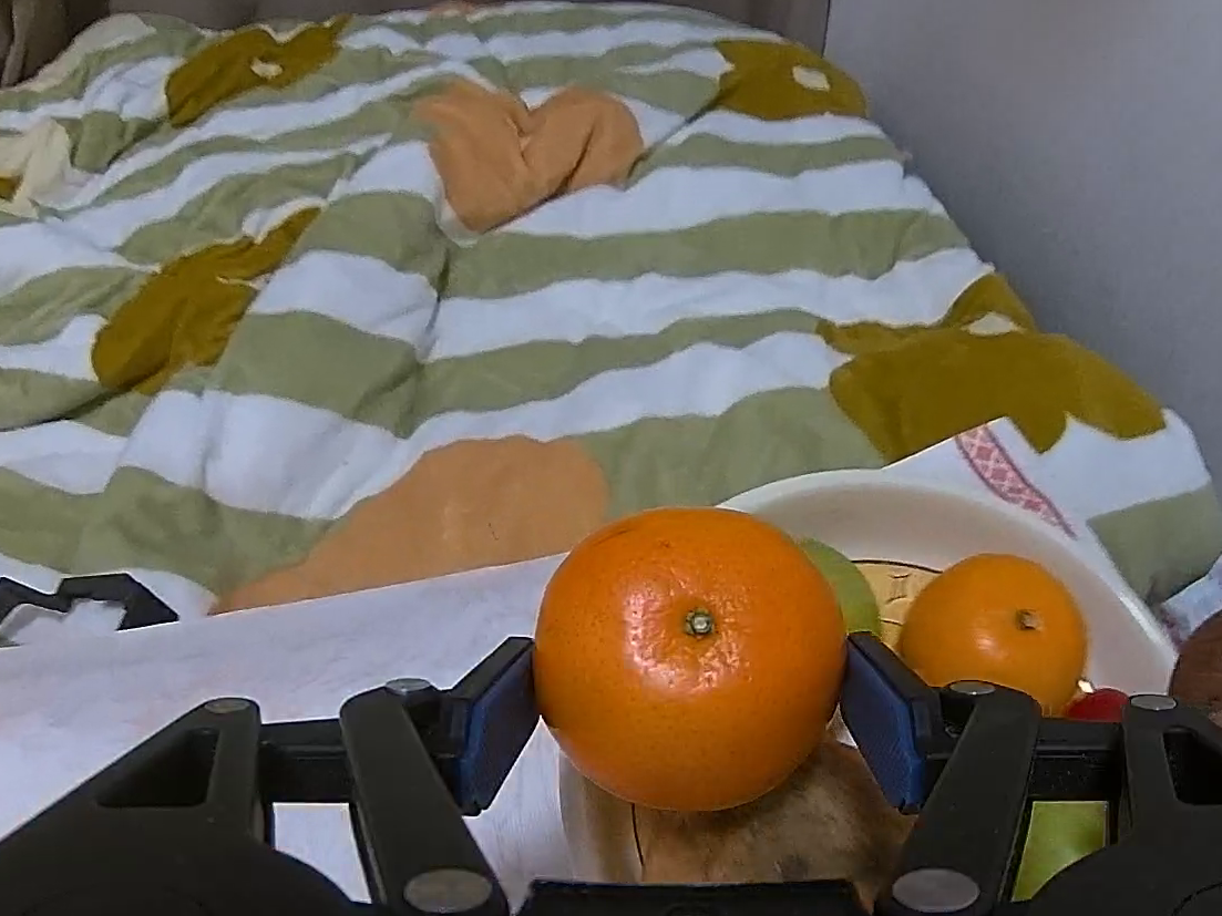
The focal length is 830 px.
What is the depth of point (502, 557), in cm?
42.5
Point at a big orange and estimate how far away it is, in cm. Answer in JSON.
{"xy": [691, 631], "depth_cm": 13.1}
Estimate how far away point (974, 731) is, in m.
0.094
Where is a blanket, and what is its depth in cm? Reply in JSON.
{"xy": [254, 316], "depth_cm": 50.2}
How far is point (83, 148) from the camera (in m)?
0.669
